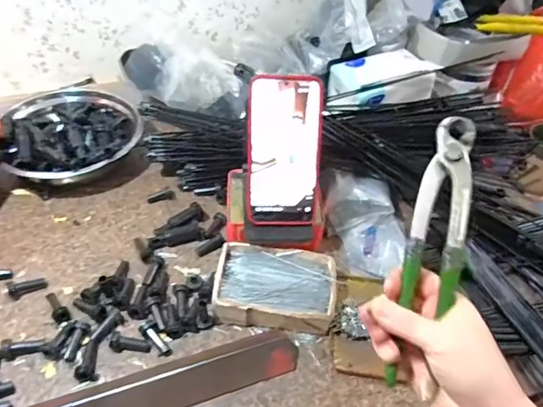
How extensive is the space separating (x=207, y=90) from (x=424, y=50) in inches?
14.81

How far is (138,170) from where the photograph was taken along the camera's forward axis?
2.178 ft

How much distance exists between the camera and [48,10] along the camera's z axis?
65.1 centimetres

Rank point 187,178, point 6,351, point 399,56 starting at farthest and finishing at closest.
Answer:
point 399,56 → point 187,178 → point 6,351

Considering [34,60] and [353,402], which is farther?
[34,60]

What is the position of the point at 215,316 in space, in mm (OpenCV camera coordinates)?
(-60, 122, 486)

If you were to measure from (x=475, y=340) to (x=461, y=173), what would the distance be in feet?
0.383

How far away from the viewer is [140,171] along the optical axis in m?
0.663

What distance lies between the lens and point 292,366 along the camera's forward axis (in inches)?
17.86

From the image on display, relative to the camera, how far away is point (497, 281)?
523 mm

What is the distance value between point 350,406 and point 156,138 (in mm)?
404

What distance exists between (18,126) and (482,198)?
0.645 metres

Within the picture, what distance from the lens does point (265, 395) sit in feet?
1.434

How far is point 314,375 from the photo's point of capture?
457mm

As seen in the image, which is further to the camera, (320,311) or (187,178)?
(187,178)

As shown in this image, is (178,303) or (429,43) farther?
(429,43)

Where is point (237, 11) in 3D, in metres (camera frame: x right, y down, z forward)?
(-0.057, -0.324, 0.766)

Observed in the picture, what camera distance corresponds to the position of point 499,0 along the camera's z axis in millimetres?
786

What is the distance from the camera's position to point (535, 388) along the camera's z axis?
0.465 meters

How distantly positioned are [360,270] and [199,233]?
0.669 ft

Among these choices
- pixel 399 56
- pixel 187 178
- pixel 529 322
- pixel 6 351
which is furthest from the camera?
pixel 399 56

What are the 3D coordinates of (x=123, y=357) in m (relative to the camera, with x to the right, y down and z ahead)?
(-0.150, 0.156, 0.460)

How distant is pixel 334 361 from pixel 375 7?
1.919 feet
